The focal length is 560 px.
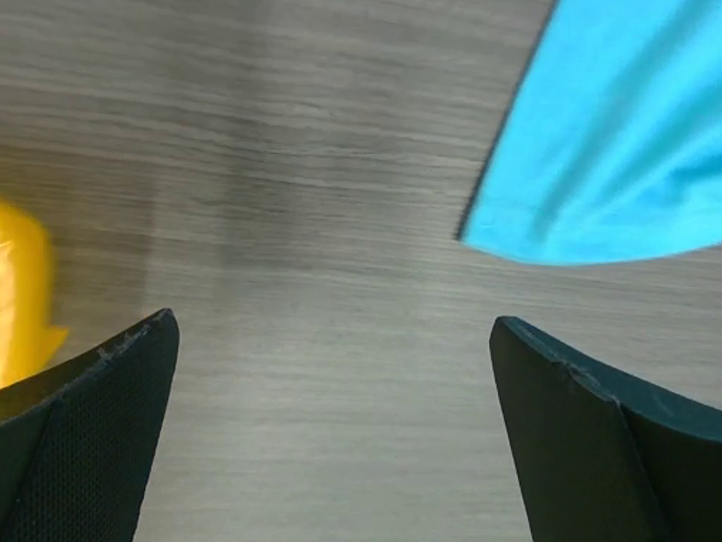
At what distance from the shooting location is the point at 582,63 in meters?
0.214

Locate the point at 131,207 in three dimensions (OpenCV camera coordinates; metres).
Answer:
(-0.079, -0.022, 0.192)

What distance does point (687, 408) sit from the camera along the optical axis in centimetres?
8.6

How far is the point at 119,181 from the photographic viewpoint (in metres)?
0.189

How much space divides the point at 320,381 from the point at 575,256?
4.63 inches

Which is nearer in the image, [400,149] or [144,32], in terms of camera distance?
[144,32]

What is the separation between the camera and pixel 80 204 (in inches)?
7.40

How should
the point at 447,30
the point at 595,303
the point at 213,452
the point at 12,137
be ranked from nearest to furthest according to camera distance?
the point at 12,137
the point at 447,30
the point at 213,452
the point at 595,303

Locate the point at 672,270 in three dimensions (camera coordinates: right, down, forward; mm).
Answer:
(138, 0, 248)

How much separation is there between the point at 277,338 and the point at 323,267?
0.033m

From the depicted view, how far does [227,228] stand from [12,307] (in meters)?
0.075

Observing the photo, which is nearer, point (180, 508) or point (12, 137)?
point (12, 137)

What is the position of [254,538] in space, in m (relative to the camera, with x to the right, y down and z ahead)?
(-0.045, 0.113, 0.237)

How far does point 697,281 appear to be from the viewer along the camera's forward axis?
252 mm

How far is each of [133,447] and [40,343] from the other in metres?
0.098

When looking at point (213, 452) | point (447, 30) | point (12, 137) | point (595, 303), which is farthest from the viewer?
point (595, 303)

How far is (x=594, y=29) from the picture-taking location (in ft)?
0.695

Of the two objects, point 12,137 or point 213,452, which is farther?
point 213,452

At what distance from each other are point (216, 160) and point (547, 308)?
147 millimetres

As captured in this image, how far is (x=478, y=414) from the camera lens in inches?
9.65

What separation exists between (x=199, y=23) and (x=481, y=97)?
104mm

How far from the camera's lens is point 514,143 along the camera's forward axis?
8.52 inches

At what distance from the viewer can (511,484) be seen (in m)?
0.259
